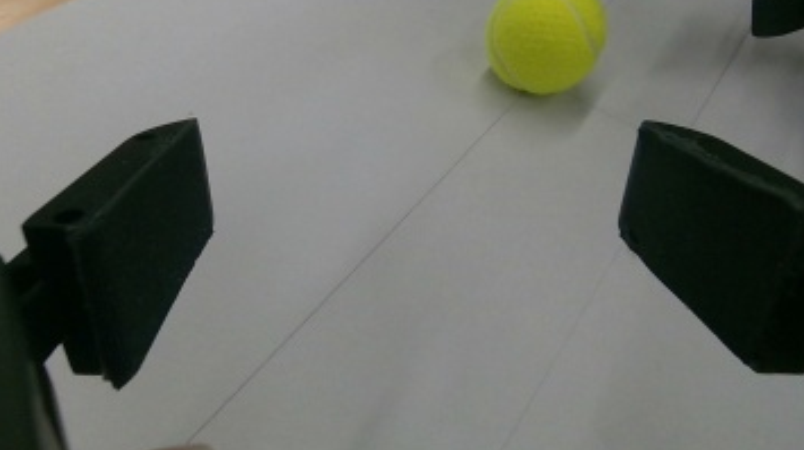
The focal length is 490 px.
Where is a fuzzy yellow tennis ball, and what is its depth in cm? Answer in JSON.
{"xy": [546, 21], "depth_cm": 25.9}
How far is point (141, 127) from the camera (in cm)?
27.5
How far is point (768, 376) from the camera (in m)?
0.202
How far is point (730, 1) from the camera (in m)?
0.385
